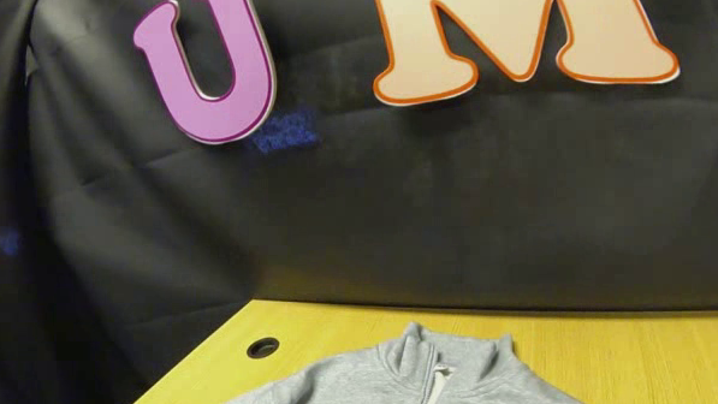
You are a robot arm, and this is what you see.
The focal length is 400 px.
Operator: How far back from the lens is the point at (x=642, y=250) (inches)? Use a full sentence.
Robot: The point at (x=642, y=250) appears at a camera distance of 15.3 inches.
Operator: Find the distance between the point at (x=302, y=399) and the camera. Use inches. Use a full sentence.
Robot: Along the camera's viewing axis, the point at (x=302, y=399) is 16.5 inches out.
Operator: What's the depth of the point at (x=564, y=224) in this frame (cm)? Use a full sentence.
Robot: From where the picture was taken, the point at (x=564, y=224) is about 43.3 centimeters away.
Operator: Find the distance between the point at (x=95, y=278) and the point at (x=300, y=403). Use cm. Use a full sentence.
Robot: The Euclidean distance from the point at (x=95, y=278) to the point at (x=300, y=403) measures 62.5 centimeters.
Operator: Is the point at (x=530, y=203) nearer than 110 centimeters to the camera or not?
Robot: yes
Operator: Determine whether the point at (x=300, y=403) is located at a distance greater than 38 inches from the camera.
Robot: no
